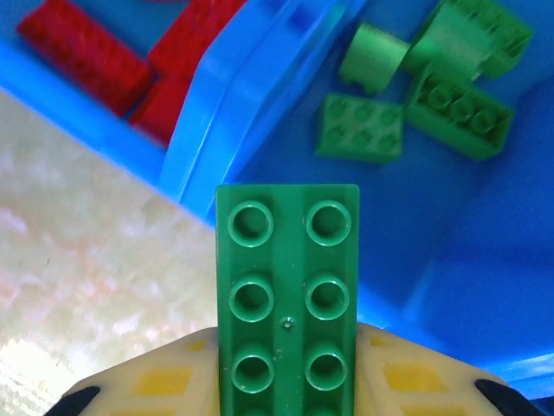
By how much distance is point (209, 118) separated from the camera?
115 millimetres

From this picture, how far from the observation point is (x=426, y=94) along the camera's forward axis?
0.215 metres

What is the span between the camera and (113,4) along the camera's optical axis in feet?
0.693

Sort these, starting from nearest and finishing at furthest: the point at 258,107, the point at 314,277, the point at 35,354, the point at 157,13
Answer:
the point at 314,277 < the point at 258,107 < the point at 35,354 < the point at 157,13

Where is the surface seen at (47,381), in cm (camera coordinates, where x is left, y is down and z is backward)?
(12.0, 9.1, -18.4)

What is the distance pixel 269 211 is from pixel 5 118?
201 mm

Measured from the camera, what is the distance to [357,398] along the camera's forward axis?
80 mm

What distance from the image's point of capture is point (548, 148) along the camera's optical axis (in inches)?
7.51

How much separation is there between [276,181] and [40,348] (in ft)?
0.513

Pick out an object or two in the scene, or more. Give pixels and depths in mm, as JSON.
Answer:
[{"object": "blue tray", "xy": [458, 286], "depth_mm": 188}, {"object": "divider", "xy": [251, 96], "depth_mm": 104}, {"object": "red bricks", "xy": [88, 55], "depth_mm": 186}, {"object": "long green brick", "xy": [286, 305], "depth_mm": 78}, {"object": "bench", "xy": [69, 261], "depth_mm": 193}, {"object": "green bricks", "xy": [458, 114], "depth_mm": 217}]

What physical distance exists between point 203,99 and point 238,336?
0.072 m

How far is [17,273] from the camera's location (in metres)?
0.188

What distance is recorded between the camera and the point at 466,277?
18.6cm

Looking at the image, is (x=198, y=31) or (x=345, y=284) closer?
(x=345, y=284)

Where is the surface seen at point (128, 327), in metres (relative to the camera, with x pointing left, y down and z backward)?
(0.082, 0.066, -0.193)

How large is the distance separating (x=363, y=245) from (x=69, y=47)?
198 mm

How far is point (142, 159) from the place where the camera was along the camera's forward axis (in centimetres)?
15.1
